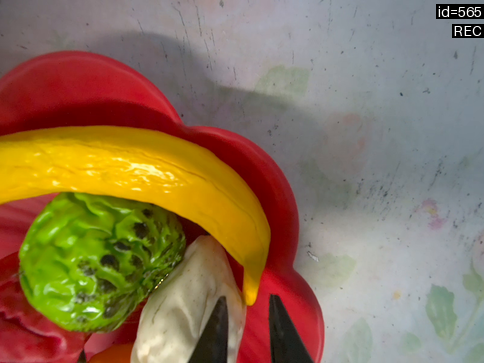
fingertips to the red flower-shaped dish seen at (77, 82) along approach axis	0.04 m.
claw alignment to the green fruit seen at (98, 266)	0.06 m to the left; 0.02 m up.
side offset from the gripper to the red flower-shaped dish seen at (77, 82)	0.08 m to the left.
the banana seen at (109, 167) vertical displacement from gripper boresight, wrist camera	0.06 m up.
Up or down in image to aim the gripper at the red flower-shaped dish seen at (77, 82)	Up.
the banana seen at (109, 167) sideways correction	0.05 m to the left.
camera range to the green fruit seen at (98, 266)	0.08 m.
